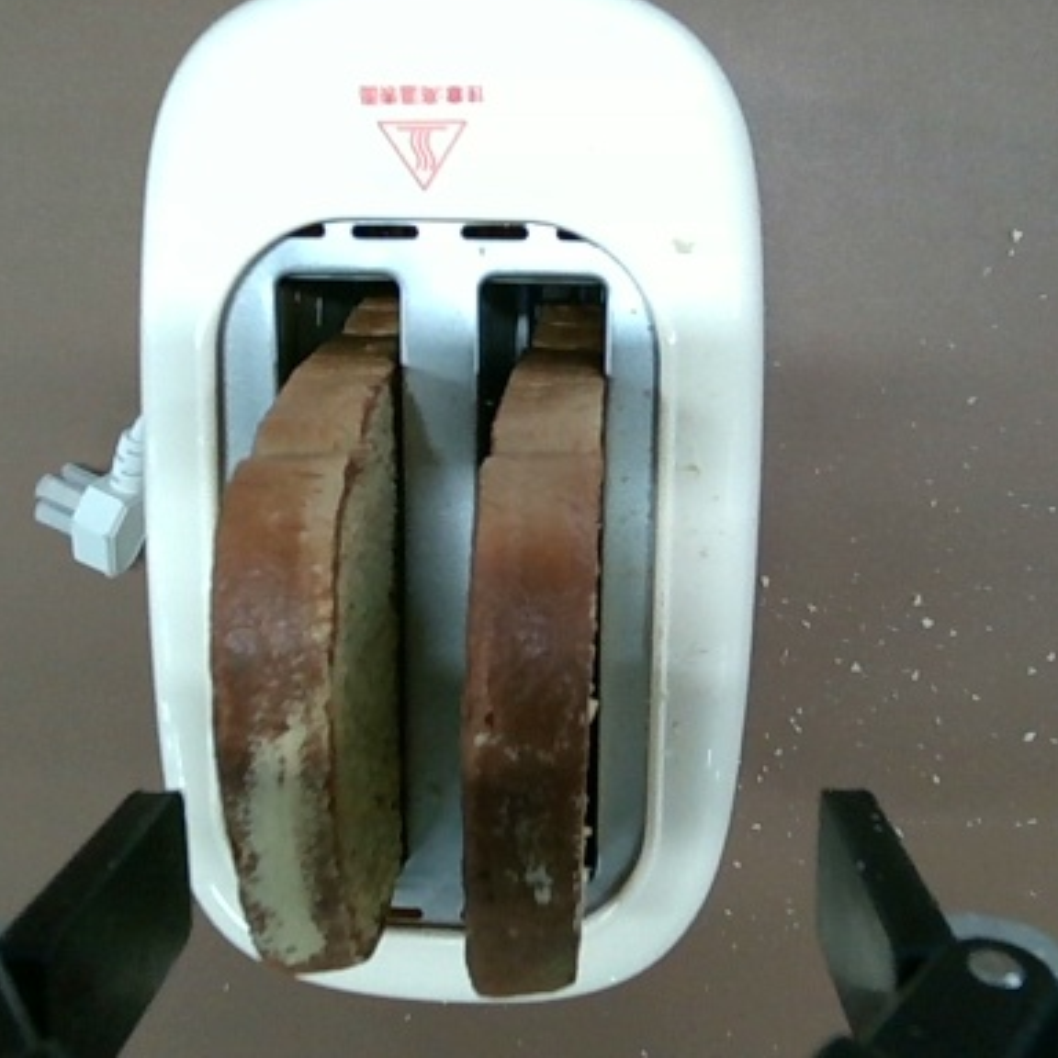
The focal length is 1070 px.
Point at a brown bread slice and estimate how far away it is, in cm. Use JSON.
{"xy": [304, 618], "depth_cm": 15.2}
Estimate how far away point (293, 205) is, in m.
0.208
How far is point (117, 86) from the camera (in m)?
0.366
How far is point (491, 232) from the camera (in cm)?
21.2
